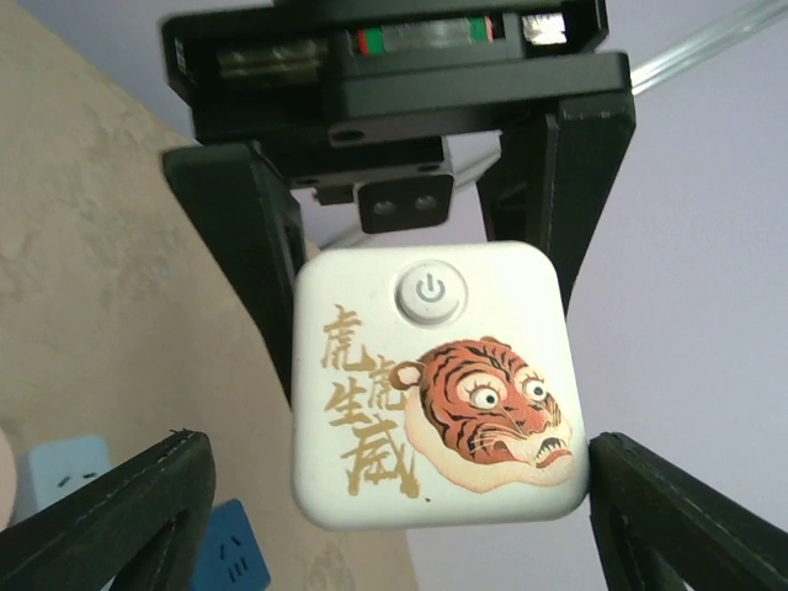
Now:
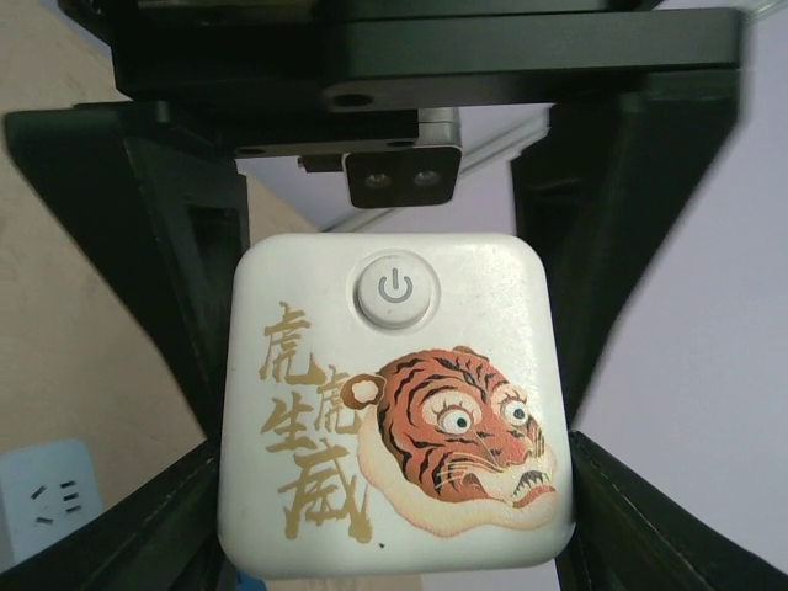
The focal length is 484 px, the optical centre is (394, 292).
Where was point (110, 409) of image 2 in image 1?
[123, 411]
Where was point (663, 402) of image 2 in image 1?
[645, 405]
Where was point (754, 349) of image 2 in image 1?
[729, 353]
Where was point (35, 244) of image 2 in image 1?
[55, 259]
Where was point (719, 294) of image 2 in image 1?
[696, 302]
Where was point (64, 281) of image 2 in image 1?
[82, 293]
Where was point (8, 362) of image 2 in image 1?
[33, 366]
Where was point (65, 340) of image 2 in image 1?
[83, 347]
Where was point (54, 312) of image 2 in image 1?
[73, 321]
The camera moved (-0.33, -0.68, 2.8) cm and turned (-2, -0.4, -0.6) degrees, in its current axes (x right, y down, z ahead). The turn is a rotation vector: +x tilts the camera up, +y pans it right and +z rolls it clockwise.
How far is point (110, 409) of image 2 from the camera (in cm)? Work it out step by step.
In image 1: (123, 411)
Lens distortion: small
Without the rotation = (123, 411) rotated by (2, 0.4, 0.6) degrees = (128, 390)
Disparity in y = 390 − 409 = -19 px
Pixels from centre = 390 − 292 = 98 px
Depth = (focal length × move down − pixels from centre × move ahead) / disparity = (484 × (-0.68) − 98 × 2.8) / (-19) = (-329.12 − 274.4) / (-19) = -603.52 / (-19) = 31.8 cm
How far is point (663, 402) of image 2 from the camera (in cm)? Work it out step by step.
In image 1: (645, 405)
Lens distortion: small
Without the rotation = (645, 405) rotated by (2, 0.4, 0.6) degrees = (646, 390)
Disparity in x = 646 − 663 = -17 px
Pixels from centre = 646 − 394 = 252 px
Depth = (focal length × move right − pixels from centre × move ahead) / disparity = (484 × (-0.33) − 252 × 2.8) / (-17) = (-159.72 − 705.6) / (-17) = -865.32 / (-17) = 50.9 cm
